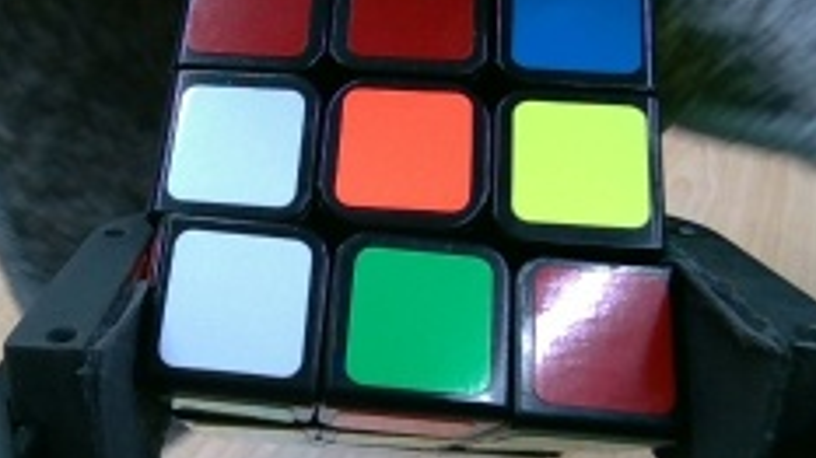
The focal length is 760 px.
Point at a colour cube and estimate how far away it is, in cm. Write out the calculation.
Location: (415, 274)
Endpoints: (156, 195), (660, 210)
Span in the image = sqrt((660 - 156)^2 + (210 - 195)^2) = 504 px
Actual span: about 5.9 cm
Distance from the camera = focal length * actual span / span in the image = 760 * 5.9 / 504 = 8.9 cm
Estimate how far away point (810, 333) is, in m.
0.070
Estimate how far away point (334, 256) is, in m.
0.088
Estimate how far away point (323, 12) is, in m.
0.095
